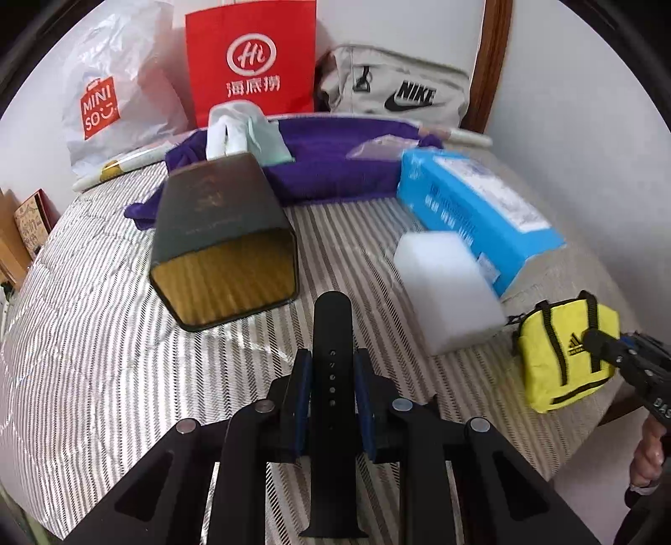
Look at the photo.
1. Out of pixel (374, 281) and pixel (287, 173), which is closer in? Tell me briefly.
Looks like pixel (374, 281).
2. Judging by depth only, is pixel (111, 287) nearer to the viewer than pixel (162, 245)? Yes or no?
no
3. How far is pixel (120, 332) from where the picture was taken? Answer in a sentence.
I'd say 13.9cm.
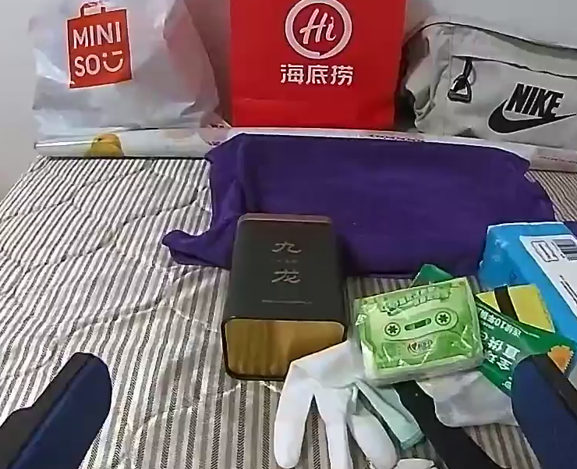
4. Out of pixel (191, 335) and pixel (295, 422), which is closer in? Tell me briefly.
Looks like pixel (295, 422).
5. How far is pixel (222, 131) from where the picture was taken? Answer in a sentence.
I'd say 58.1cm.
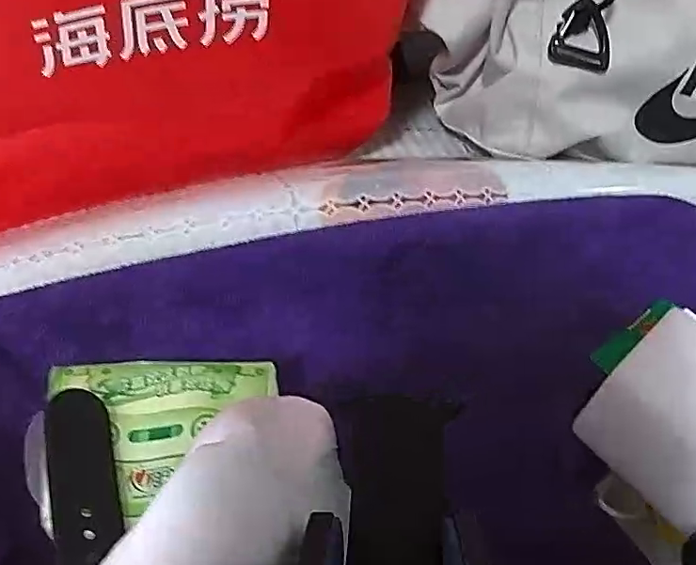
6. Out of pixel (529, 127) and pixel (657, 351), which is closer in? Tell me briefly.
Looks like pixel (657, 351).
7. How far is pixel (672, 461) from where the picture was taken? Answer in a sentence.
I'd say 13.3cm.
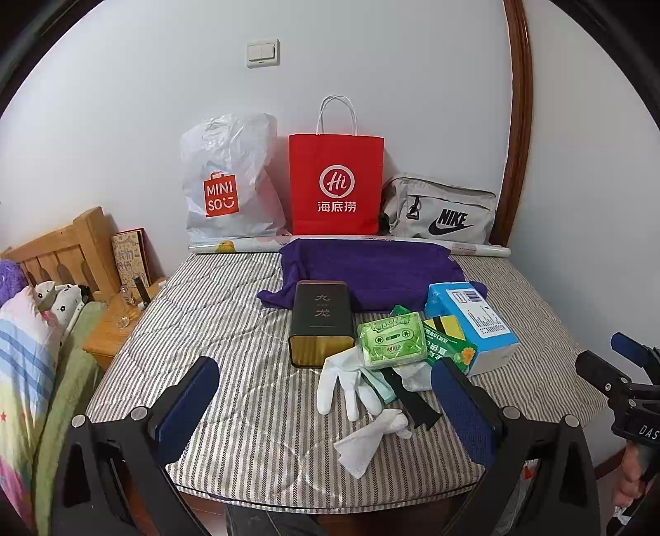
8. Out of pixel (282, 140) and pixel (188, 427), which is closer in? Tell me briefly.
Looks like pixel (188, 427).
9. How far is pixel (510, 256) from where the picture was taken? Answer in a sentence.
I'd say 72.9cm.
